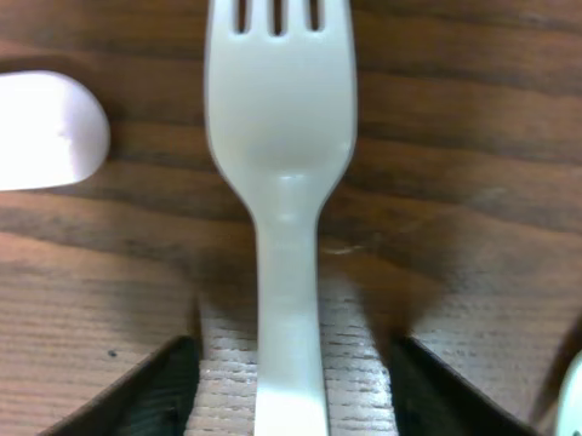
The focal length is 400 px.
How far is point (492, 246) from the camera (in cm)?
8.5
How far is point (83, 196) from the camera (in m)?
0.09
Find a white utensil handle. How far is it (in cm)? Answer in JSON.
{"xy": [290, 379], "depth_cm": 9.3}
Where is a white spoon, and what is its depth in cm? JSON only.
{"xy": [1, 132], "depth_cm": 7.8}
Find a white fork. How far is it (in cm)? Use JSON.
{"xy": [279, 78], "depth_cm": 6.9}
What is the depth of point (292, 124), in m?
0.07
